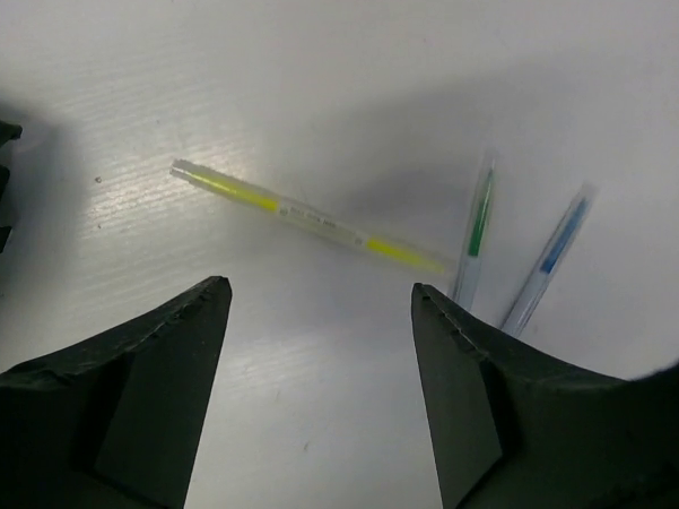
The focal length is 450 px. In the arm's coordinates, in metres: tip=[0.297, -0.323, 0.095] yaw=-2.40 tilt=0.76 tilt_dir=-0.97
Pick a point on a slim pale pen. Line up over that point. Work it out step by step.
Slim pale pen: at (294, 212)
Spot straight below the gripper: (304, 253)
Gap right in the image ≈ -0.005 m
Gap up in the image ≈ 0.021 m
Image right, in the arm's axes = (cos(yaw), sin(yaw)) = (cos(-2.40), sin(-2.40)) = (-0.737, -0.675)
Image up, in the arm's axes = (-sin(yaw), cos(yaw)) = (0.675, -0.737)
Move = gap right × image right + gap up × image up = -0.005 × (-0.737, -0.675) + 0.021 × (0.675, -0.737) = (0.018, -0.012) m
Target = tip + move = (0.297, -0.323) + (0.018, -0.012) = (0.315, -0.335) m
Distance to move = √(0.018² + (-0.012)²) = 0.022 m
Lined up already (within 0.02 m)? 0.022 ≥ 0.02, so no
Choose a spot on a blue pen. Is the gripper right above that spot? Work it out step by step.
Blue pen: at (534, 287)
Spot straight below the gripper: (304, 253)
Gap right in the image ≈ 0.127 m
Gap up in the image ≈ -0.021 m
Image right, in the arm's axes = (cos(yaw), sin(yaw)) = (cos(-2.40), sin(-2.40)) = (-0.737, -0.675)
Image up, in the arm's axes = (-sin(yaw), cos(yaw)) = (0.675, -0.737)
Move = gap right × image right + gap up × image up = 0.127 × (-0.737, -0.675) + (-0.021) × (0.675, -0.737) = (-0.108, -0.070) m
Target = tip + move = (0.297, -0.323) + (-0.108, -0.070) = (0.189, -0.393) m
Distance to move = √((-0.108)² + (-0.070)²) = 0.129 m
Lined up (within 0.02 m)? 0.129 ≥ 0.02, so no
